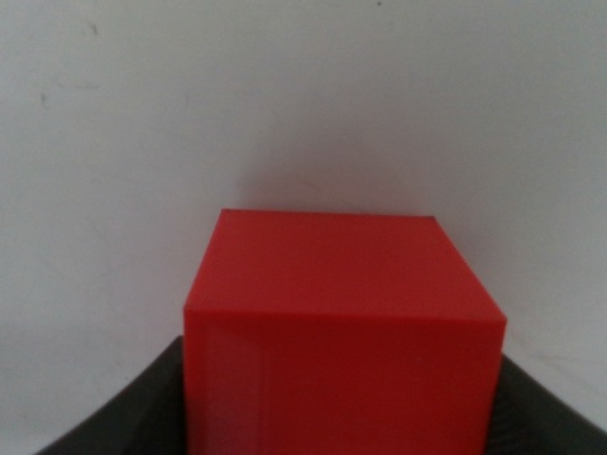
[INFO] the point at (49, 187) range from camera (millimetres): 143
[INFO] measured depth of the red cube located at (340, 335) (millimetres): 90
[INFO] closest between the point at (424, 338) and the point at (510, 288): point at (424, 338)
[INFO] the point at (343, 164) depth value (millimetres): 138
